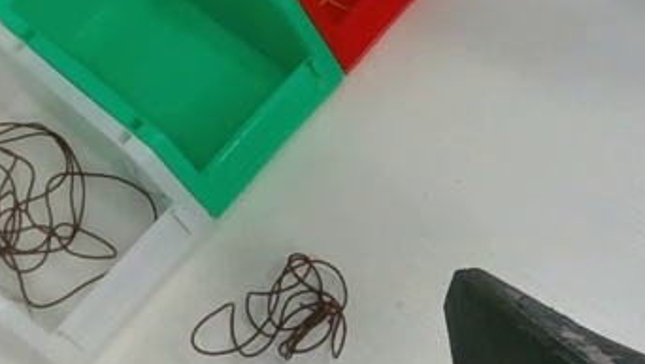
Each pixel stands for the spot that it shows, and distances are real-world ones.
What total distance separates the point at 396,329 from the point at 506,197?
10.6 centimetres

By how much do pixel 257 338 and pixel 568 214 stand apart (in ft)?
0.659

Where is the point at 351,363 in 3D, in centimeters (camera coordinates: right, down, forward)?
(1.6, 10.4, 47.6)

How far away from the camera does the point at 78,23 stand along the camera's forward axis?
52.9 centimetres

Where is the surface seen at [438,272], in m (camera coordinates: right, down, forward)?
(0.067, 0.054, 0.496)

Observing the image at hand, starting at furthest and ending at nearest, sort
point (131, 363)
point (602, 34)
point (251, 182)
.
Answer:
point (602, 34) → point (251, 182) → point (131, 363)

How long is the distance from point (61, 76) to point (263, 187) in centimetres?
14.1

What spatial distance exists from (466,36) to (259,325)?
0.762ft

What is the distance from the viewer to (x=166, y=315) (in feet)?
1.582

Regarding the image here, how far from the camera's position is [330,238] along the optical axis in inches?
19.70

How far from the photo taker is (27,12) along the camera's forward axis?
48.0cm

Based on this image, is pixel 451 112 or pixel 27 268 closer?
pixel 27 268

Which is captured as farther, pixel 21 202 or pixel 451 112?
pixel 451 112

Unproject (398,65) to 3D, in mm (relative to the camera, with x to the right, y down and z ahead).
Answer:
(48, -76, 541)

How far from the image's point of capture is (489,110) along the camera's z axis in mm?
531

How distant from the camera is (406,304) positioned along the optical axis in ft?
1.603

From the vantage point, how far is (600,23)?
0.554 meters

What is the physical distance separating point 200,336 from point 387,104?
0.617 ft

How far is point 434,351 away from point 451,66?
0.183m

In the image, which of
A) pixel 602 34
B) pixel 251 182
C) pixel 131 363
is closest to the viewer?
pixel 131 363

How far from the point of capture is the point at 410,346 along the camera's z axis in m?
0.481

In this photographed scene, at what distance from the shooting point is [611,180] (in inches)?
20.38
